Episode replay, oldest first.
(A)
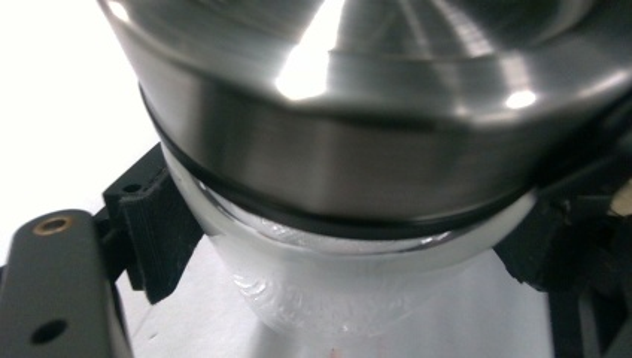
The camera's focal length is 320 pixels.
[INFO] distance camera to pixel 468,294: 183 millimeters
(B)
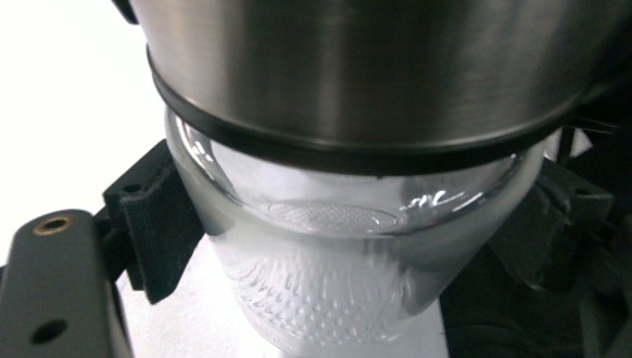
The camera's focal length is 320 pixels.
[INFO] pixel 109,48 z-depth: 382 millimeters
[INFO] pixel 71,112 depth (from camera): 295 millimeters
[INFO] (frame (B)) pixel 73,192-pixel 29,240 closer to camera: pixel 29,240
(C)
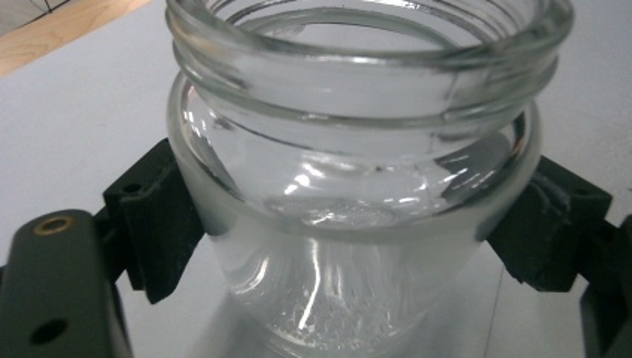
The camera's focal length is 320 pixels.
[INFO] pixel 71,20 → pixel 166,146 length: 297 millimeters
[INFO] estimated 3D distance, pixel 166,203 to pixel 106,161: 114 millimeters
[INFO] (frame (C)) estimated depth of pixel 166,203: 78 millimeters
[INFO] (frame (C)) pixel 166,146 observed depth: 88 millimeters
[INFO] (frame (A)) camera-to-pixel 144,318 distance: 160 millimeters
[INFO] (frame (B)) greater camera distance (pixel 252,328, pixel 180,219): pixel 252,328
